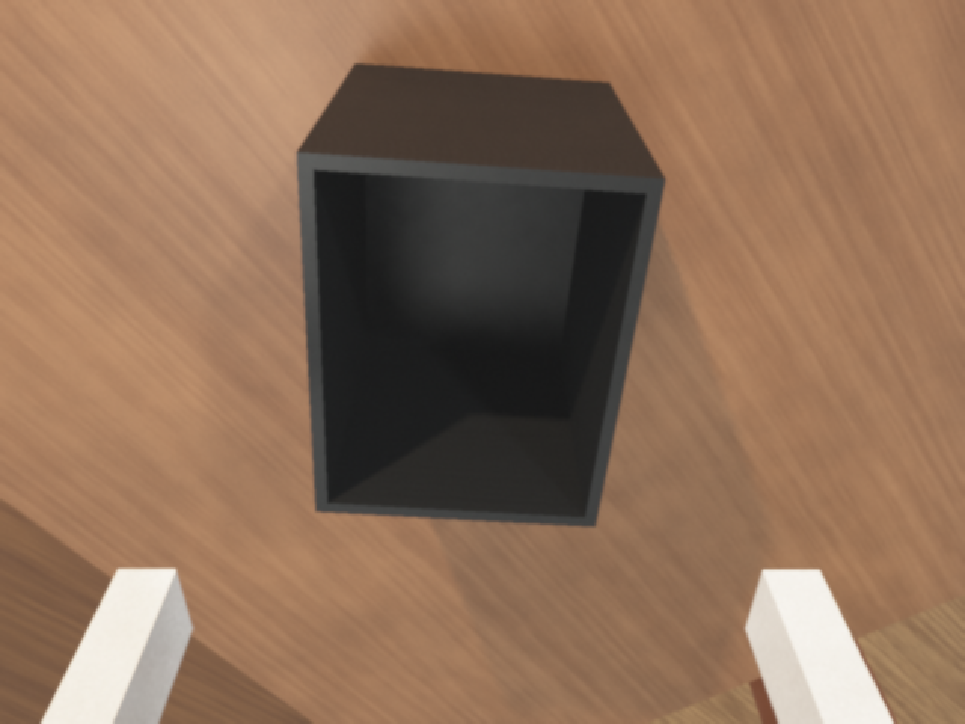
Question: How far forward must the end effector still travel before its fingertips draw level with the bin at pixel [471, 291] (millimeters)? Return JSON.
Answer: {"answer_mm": 139}

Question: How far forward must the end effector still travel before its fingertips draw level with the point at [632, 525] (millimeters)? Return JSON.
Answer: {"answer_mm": 139}

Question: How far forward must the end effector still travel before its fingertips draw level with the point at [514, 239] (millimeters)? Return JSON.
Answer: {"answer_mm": 139}

